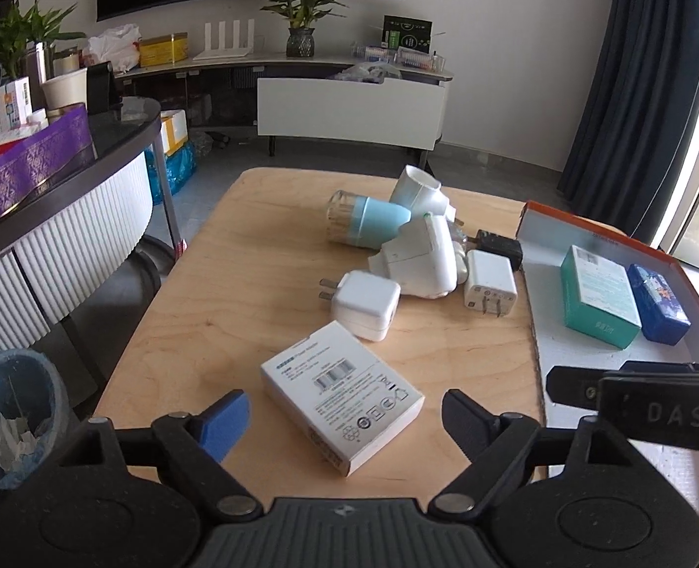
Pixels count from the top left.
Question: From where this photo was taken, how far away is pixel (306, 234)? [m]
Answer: 0.346

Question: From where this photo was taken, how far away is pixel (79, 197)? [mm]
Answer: 341

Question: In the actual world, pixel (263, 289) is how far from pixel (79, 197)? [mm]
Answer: 280

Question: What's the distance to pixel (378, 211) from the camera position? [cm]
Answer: 30.7

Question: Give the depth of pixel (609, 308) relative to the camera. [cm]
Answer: 25.3

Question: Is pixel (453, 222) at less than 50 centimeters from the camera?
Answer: Yep.

